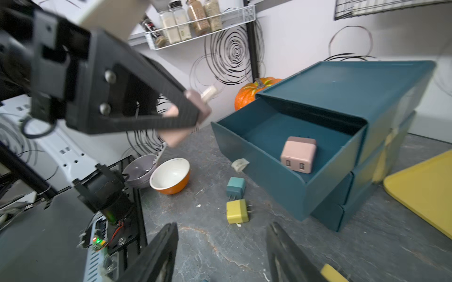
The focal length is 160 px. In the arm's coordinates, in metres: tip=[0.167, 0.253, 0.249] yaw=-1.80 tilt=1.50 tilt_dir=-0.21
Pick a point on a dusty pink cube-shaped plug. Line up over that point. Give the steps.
Dusty pink cube-shaped plug: at (299, 151)
Spot straight below the gripper: below the image
Gap right in the image ≈ 0.097 m
Gap up in the image ≈ 0.131 m
Image right, in the arm's axes = (cos(yaw), sin(yaw)) = (cos(-1.80), sin(-1.80)) = (-0.227, -0.974)
Image up, in the arm's axes = (-sin(yaw), cos(yaw)) = (0.974, -0.227)
Move = gap right · image right + gap up · image up = 0.097 · (-0.227, -0.974) + 0.131 · (0.974, -0.227) = (0.106, -0.124) m
Target = tip + move = (0.167, 0.253) + (0.106, -0.124) = (0.273, 0.129) m
Length of the move = √(0.106² + (-0.124)²) = 0.163 m
Lined up before moving (within 0.02 m)? 0.163 ≥ 0.02, so no
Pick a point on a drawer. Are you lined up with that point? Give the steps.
Drawer: at (253, 132)
Spot straight below the gripper: below the image
Gap right in the image ≈ 0.047 m
Gap up in the image ≈ 0.240 m
Image right, in the arm's axes = (cos(yaw), sin(yaw)) = (cos(-1.80), sin(-1.80)) = (-0.227, -0.974)
Image up, in the arm's axes = (-sin(yaw), cos(yaw)) = (0.974, -0.227)
Move = gap right · image right + gap up · image up = 0.047 · (-0.227, -0.974) + 0.240 · (0.974, -0.227) = (0.223, -0.100) m
Target = tip + move = (0.167, 0.253) + (0.223, -0.100) = (0.390, 0.153) m
Length of the move = √(0.223² + (-0.100)²) = 0.244 m
Lined up (within 0.02 m)? 0.244 ≥ 0.02, so no
